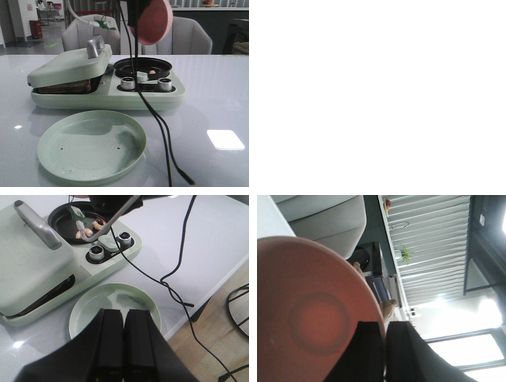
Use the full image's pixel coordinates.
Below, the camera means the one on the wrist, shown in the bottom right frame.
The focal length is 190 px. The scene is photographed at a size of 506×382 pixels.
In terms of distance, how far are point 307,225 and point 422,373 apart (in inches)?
42.31

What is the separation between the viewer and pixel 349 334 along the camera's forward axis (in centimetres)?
18.3

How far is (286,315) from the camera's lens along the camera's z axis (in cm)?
18.1

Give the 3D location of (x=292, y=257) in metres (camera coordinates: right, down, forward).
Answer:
(-0.067, -0.020, 0.147)

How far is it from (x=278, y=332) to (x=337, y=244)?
0.909 metres

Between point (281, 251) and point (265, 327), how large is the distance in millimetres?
74

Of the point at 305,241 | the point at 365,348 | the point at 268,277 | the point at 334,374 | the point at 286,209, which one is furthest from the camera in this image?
the point at 286,209

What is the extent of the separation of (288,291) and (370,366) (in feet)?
0.404

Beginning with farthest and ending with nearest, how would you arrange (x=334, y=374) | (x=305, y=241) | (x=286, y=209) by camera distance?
(x=286, y=209) → (x=305, y=241) → (x=334, y=374)

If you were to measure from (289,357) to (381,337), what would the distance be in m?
0.112

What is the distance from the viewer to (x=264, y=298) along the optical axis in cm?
16.4

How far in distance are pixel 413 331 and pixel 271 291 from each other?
0.424 feet

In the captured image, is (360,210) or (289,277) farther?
(360,210)

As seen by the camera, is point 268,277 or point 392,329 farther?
point 268,277

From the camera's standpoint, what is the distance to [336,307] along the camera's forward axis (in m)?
0.183

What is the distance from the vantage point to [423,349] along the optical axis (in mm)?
90

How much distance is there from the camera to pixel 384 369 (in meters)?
0.098

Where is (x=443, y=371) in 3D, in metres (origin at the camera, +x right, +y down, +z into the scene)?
(0.025, 0.035, 0.077)

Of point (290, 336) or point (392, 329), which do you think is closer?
point (392, 329)

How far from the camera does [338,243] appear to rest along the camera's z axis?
1038 mm

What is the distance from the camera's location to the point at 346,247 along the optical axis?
40.55 inches

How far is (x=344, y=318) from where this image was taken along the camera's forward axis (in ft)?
0.602

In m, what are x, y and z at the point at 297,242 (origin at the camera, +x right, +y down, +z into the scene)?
(-0.056, -0.028, 0.132)
